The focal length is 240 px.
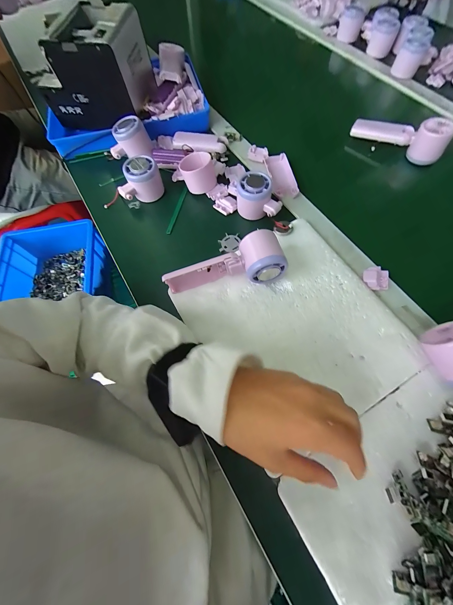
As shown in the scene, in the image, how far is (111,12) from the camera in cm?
37.7

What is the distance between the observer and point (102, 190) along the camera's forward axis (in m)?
0.45

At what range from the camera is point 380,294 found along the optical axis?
0.34 meters

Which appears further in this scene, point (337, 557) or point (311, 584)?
point (311, 584)

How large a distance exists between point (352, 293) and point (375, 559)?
28.2cm

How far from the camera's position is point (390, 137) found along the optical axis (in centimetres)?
44.0

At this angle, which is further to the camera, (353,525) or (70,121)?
(70,121)

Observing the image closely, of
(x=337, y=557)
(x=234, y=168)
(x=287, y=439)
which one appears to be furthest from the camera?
(x=234, y=168)

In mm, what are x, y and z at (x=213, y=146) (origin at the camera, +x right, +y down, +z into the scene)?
(-25, -305, 458)

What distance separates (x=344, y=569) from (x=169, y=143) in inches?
26.26

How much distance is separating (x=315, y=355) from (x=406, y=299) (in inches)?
6.68

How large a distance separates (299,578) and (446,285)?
752 mm

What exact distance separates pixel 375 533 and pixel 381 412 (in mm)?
114

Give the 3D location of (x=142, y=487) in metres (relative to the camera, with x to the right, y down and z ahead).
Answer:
(-0.087, 0.192, 0.254)

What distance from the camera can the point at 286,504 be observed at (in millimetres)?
253

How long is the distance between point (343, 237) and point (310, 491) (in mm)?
346

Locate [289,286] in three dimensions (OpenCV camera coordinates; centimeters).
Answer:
(9.3, -2.4, 34.6)

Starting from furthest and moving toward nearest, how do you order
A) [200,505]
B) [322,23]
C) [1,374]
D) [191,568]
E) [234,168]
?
[322,23] → [234,168] → [200,505] → [191,568] → [1,374]

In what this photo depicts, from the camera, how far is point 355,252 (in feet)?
1.21

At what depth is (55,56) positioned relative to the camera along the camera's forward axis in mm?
402

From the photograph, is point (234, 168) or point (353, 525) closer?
point (353, 525)

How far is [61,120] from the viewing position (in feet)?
1.57

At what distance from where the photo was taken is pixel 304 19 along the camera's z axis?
2.174 ft
